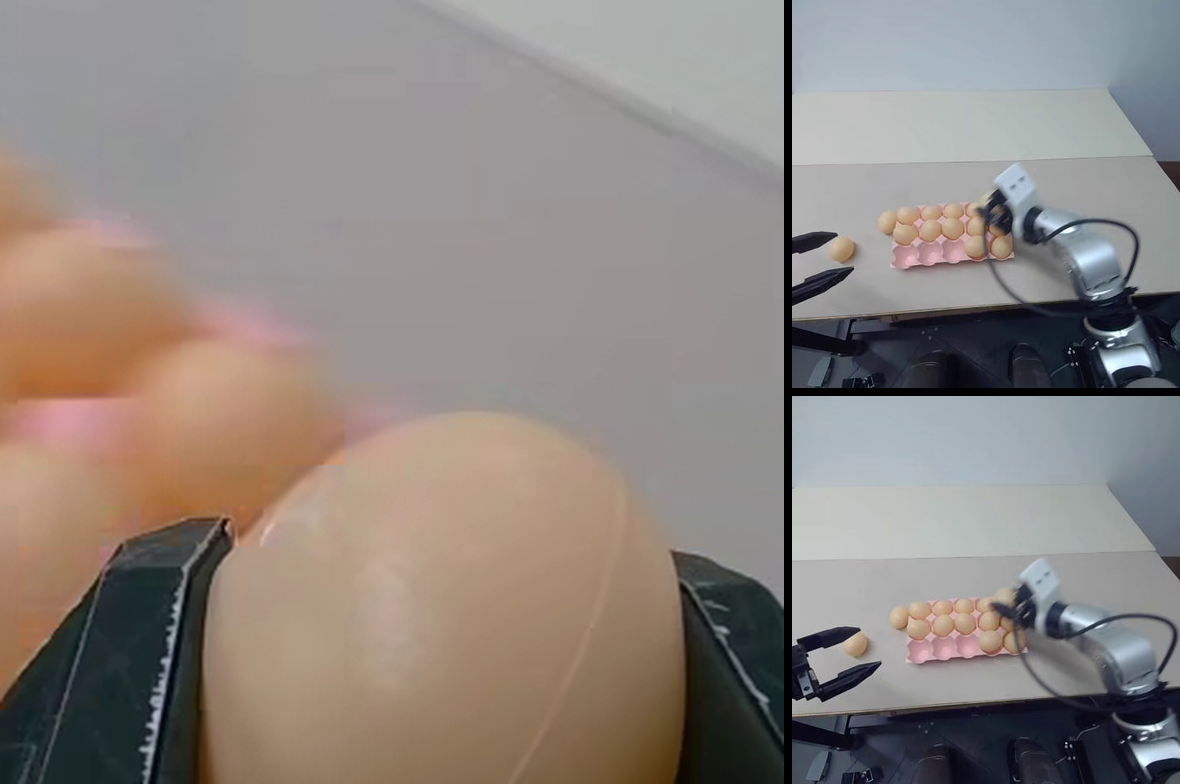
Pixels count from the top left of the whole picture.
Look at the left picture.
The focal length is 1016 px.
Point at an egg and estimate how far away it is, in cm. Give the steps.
Pixel: (435, 688)
Opposite edges: (203, 694), (679, 731)
Size in the image = √((679 - 203)² + (731 - 694)²) = 477 px
Real size ≈ 3.4 cm
Depth = focal length × real size / size in the image = 1016 × 3.4 / 477 = 7.2 cm
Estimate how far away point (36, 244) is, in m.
0.196
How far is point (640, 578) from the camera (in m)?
0.074
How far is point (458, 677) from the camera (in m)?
0.066
